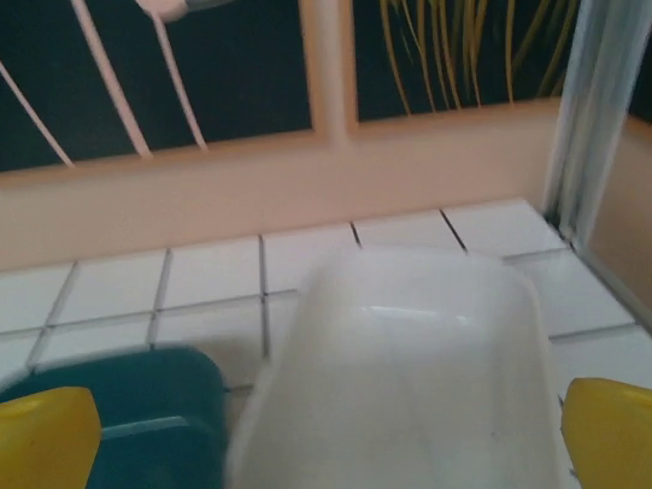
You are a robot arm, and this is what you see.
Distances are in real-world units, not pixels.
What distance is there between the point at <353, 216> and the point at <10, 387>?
Around 13.5in
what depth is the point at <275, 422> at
Around 11.5in
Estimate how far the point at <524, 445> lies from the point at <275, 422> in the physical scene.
Around 6.3in
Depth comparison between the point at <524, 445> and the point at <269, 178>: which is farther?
The point at <269, 178>
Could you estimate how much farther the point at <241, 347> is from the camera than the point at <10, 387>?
Around 3.8in
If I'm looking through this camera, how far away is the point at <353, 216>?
Around 20.5in
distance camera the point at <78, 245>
Around 19.5in
